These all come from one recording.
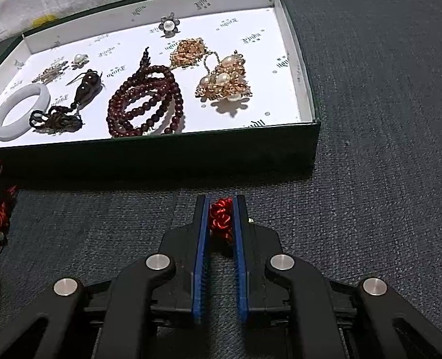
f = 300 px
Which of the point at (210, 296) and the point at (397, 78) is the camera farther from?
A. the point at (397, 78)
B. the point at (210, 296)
A. the point at (397, 78)
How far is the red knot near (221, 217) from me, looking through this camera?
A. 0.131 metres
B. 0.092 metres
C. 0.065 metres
A. 0.131 metres
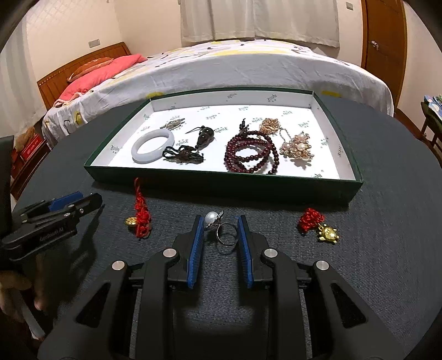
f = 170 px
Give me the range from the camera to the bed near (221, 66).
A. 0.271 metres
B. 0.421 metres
B. 0.421 metres
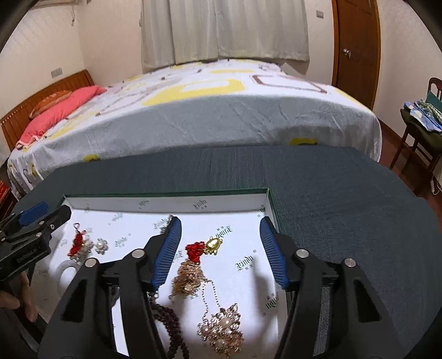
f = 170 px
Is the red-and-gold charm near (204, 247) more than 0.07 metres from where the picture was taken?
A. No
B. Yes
B. Yes
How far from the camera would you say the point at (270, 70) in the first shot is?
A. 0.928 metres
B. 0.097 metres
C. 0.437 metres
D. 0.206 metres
D. 0.206 metres
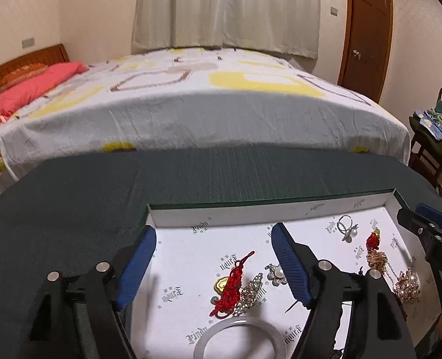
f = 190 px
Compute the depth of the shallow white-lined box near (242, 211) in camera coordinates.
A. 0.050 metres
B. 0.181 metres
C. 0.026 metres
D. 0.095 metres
B. 0.181 metres
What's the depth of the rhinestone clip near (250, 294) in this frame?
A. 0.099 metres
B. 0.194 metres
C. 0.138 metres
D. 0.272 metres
C. 0.138 metres
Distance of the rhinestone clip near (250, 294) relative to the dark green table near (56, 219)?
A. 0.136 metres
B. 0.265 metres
B. 0.265 metres
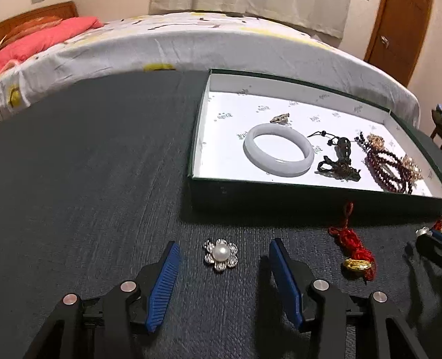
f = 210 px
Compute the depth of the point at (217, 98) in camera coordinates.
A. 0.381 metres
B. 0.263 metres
B. 0.263 metres
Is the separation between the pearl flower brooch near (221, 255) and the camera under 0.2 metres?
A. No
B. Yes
B. Yes
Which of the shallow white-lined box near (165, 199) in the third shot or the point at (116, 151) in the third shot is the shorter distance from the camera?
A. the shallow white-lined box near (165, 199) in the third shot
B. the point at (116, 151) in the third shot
A. the shallow white-lined box near (165, 199) in the third shot
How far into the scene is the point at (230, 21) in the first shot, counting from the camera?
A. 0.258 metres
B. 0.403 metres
A. 0.258 metres
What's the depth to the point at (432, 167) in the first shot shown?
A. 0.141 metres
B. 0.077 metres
A. 0.141 metres
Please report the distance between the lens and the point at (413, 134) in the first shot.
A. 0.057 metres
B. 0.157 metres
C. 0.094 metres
B. 0.157 metres
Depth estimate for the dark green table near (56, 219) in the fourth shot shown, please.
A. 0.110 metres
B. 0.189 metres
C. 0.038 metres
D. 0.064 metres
B. 0.189 metres
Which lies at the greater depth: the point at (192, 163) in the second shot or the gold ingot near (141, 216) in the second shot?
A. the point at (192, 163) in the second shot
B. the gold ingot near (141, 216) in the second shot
A. the point at (192, 163) in the second shot
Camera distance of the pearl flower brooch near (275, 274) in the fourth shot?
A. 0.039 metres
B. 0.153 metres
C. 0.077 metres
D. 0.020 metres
B. 0.153 metres
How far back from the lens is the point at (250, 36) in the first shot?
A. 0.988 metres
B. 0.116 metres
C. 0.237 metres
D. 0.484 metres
C. 0.237 metres
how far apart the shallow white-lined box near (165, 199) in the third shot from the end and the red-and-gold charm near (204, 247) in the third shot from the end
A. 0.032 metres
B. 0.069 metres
B. 0.069 metres
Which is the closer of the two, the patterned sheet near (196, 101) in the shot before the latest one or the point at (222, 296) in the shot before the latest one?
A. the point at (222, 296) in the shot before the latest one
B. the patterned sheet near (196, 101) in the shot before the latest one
A. the point at (222, 296) in the shot before the latest one
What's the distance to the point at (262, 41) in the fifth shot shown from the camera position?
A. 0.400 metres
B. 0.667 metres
A. 0.400 metres
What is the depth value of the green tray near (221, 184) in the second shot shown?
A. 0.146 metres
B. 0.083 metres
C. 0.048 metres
A. 0.146 metres
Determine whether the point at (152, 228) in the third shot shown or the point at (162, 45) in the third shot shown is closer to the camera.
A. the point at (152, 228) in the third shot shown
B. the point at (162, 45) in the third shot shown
A. the point at (152, 228) in the third shot shown
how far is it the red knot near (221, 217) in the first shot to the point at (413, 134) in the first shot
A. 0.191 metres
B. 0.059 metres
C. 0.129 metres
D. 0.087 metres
C. 0.129 metres
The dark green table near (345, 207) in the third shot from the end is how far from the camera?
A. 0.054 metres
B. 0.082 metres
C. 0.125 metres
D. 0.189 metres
D. 0.189 metres
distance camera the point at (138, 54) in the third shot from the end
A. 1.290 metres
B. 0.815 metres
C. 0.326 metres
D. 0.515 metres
A. 1.290 metres
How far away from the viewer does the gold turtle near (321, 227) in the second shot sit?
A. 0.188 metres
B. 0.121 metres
B. 0.121 metres
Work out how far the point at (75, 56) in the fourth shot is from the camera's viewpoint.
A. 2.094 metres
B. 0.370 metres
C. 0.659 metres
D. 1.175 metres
D. 1.175 metres
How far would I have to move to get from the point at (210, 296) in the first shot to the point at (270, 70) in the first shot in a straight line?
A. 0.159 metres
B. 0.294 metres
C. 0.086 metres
A. 0.159 metres
